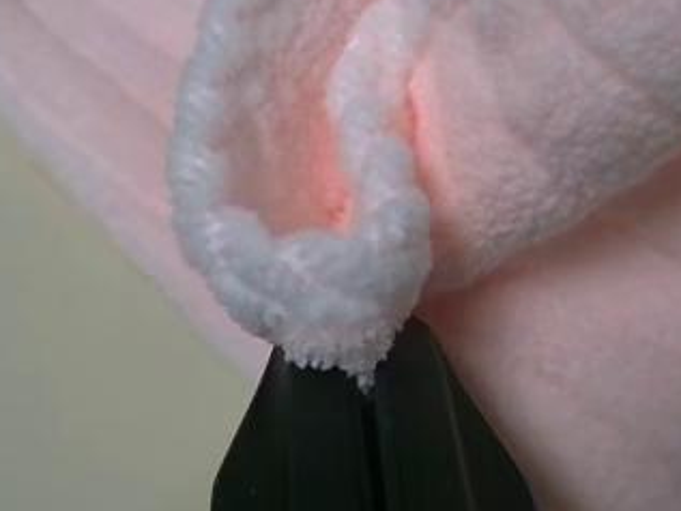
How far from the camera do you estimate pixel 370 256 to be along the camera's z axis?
11.6 centimetres

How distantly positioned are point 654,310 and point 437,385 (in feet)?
0.135

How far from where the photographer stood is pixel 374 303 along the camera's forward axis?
11.5 cm

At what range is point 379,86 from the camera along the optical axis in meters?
0.136

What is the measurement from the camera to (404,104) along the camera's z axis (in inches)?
5.33

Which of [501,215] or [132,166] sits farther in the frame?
[132,166]

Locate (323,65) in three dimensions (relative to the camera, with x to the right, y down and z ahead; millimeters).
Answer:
(-3, -31, 141)

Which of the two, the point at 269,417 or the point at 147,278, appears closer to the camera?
the point at 269,417

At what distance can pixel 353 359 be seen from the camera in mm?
115

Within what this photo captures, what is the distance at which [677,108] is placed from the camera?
0.125 meters

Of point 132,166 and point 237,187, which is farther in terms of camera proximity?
point 132,166

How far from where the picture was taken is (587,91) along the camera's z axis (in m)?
0.125

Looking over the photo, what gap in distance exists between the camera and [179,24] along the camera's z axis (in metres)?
0.192

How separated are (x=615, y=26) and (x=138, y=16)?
4.52 inches

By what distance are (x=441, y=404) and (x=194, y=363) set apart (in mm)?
80

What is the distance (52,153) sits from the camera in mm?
194

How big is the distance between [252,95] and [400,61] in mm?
24

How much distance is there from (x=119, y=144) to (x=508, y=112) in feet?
0.317

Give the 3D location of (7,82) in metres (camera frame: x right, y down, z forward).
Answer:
(-0.081, -0.042, 0.201)

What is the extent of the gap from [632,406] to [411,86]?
60 mm

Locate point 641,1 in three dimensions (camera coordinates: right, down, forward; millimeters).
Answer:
(42, -36, 123)
